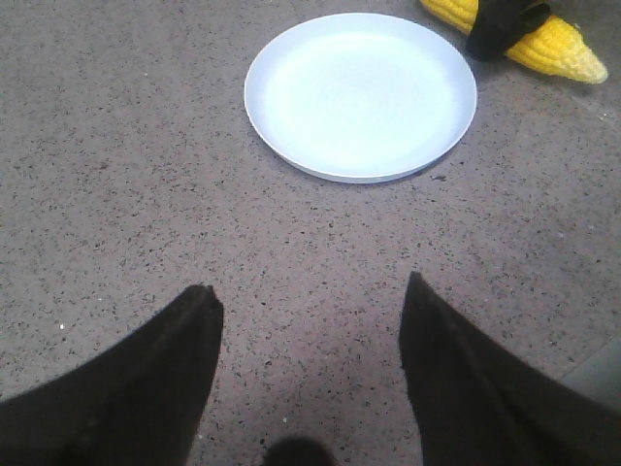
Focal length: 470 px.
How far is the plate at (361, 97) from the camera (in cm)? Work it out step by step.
Physical span: about 18.0 cm
Edges: (245, 98), (475, 98)
Span in the image = 475 - 245 = 230 px
Depth = focal length * physical span / span in the image = 470 * 18.0 / 230 = 36.8 cm
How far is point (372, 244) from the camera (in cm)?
32.5
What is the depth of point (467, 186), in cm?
34.8
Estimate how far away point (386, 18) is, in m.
0.425
